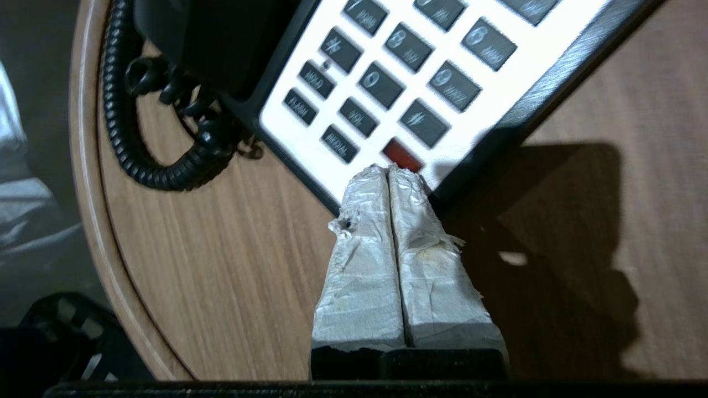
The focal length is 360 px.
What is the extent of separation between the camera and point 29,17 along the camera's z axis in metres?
0.343

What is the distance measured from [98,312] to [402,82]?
1.759 ft

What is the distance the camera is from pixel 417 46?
11.9 cm

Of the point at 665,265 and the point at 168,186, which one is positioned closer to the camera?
the point at 665,265

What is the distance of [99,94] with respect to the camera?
9.25 inches

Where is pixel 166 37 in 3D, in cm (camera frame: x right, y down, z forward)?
(-7.2, -6.2, 13.3)

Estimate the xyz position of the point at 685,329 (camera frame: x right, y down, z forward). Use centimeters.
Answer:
(11.8, 4.6, 12.6)

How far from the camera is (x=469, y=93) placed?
116 millimetres

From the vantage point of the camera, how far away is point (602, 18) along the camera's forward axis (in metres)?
0.097

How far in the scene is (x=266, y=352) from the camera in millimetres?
201

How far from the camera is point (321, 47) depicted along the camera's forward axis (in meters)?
0.134

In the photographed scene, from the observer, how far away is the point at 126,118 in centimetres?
21.8

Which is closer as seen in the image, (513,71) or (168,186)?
(513,71)

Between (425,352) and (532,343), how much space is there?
110mm

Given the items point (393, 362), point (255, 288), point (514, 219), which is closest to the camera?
point (393, 362)

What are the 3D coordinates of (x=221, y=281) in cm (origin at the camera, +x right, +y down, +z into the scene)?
(-7.8, 4.7, 20.5)

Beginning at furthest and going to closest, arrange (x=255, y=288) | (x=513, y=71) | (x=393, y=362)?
(x=255, y=288) → (x=513, y=71) → (x=393, y=362)

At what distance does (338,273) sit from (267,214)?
11.0 centimetres

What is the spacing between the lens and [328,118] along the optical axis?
139 mm

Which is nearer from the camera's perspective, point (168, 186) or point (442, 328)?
point (442, 328)

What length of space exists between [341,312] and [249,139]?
13.4 centimetres

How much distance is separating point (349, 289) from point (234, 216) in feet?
0.438
